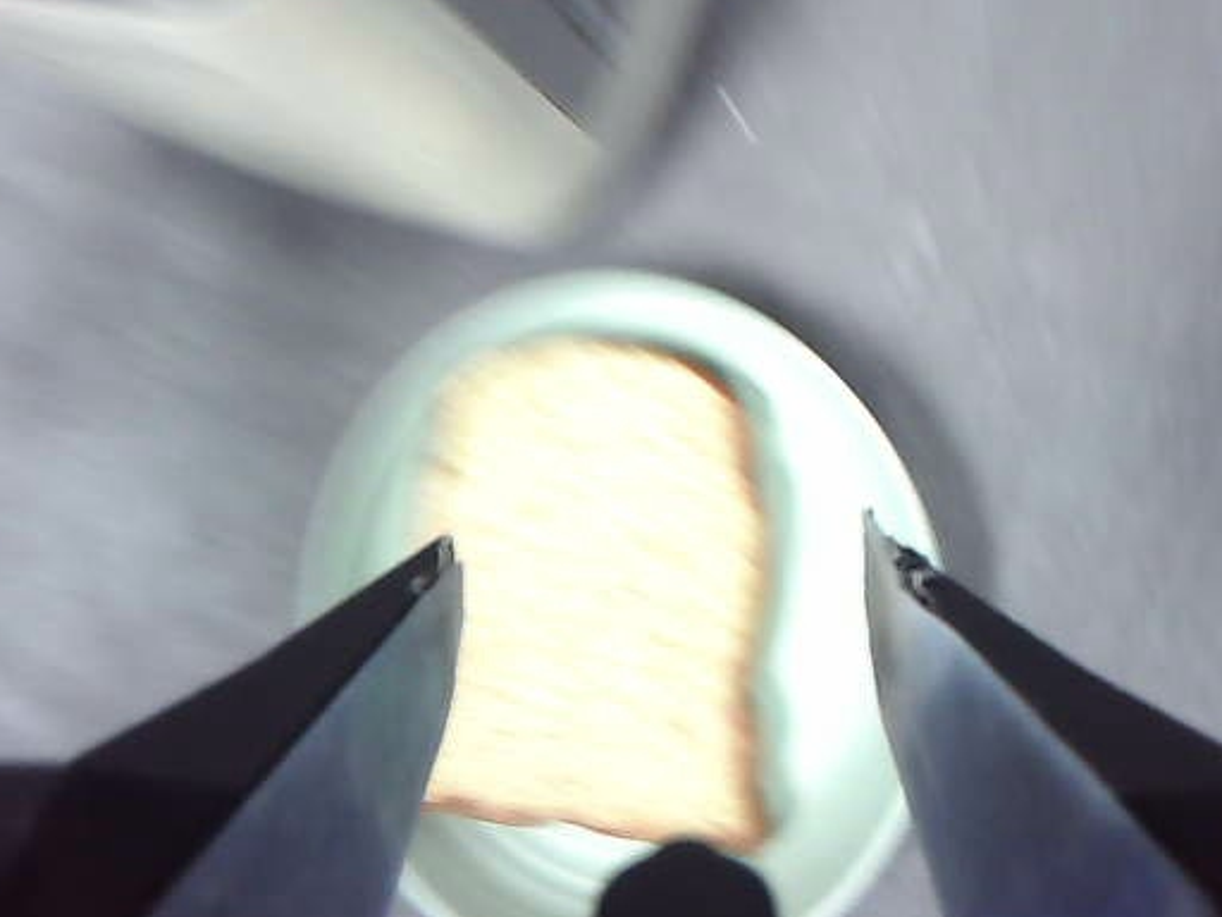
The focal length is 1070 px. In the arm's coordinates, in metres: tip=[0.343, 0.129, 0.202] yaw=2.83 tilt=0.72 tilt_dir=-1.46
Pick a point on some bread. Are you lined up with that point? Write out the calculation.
Bread: pixel (588, 481)
Where the gripper would land if lowered vertically: (886, 620)
Error right in the picture ≈ -0.083 m
Error up in the picture ≈ 0.039 m
Picture right, in the arm's axes = (cos(yaw), sin(yaw)) = (cos(2.83), sin(2.83)) = (-0.952, 0.307)
Picture up, in the arm's axes = (-sin(yaw), cos(yaw)) = (-0.307, -0.952)
Move = error right · picture right + error up · picture up = -0.083 · (-0.952, 0.307) + 0.039 · (-0.307, -0.952) = (0.067, -0.063) m
Goal = tip + move = (0.343, 0.129) + (0.067, -0.063) = (0.410, 0.066) m
Length of the move = √(0.067² + (-0.063)²) = 0.092 m
Lined up (within 0.02 m)? 0.092 ≥ 0.02, so no
